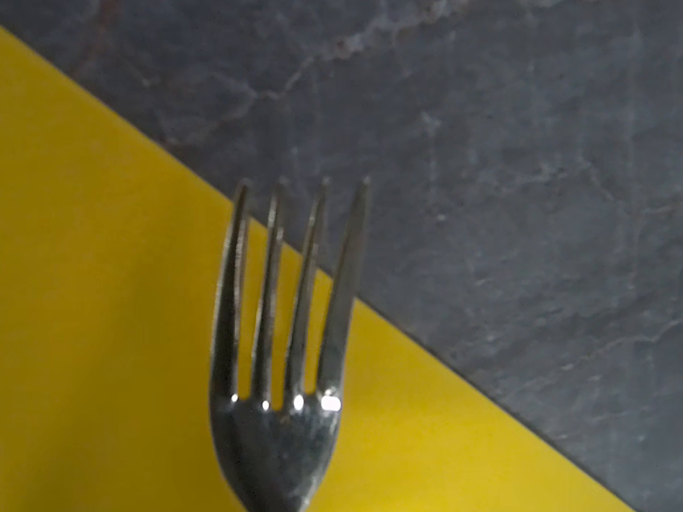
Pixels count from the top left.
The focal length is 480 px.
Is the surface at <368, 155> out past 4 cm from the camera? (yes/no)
yes
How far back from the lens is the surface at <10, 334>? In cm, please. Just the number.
7.1
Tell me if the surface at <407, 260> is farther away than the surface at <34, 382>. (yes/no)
yes
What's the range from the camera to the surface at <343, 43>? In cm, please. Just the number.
8.4
